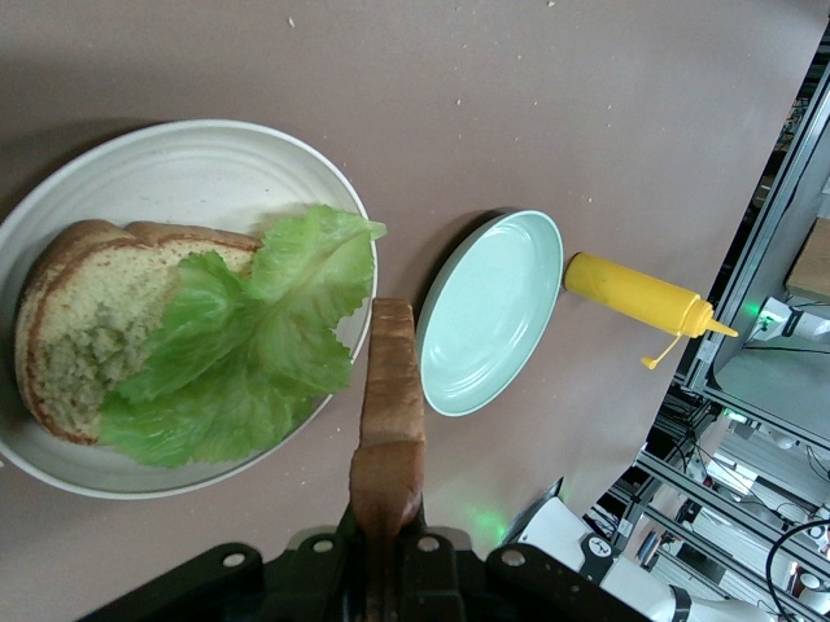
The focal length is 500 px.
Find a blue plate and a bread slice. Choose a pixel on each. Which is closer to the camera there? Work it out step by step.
Blue plate: at (490, 298), depth ≈ 47.5 cm
Bread slice: at (99, 288), depth ≈ 20.6 cm
Comparison: 20.6 < 47.5
Closer: bread slice
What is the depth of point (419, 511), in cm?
13.6
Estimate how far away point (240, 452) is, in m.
0.291
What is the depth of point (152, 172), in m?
0.218
